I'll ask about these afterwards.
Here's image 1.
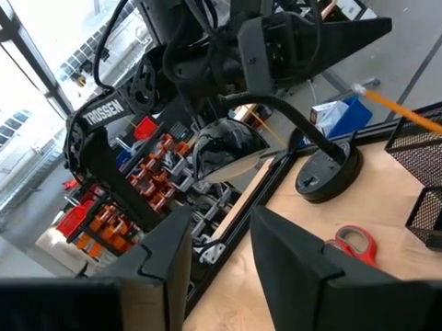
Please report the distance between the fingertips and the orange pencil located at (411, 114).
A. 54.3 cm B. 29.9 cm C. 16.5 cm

B

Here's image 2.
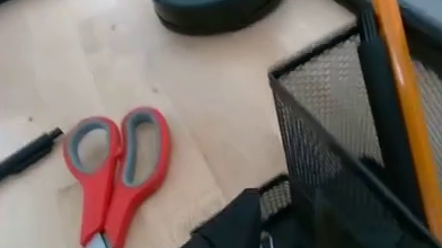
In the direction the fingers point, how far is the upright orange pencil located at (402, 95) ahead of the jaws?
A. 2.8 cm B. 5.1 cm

A

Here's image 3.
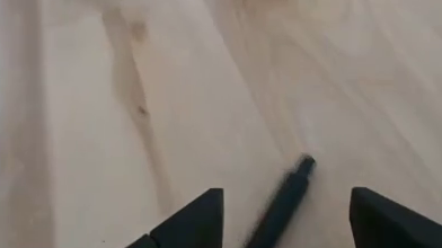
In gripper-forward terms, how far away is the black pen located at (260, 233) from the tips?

1.2 cm.

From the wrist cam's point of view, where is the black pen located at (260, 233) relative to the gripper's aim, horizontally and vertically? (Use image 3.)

Left: 0.7 cm and down: 1.9 cm.

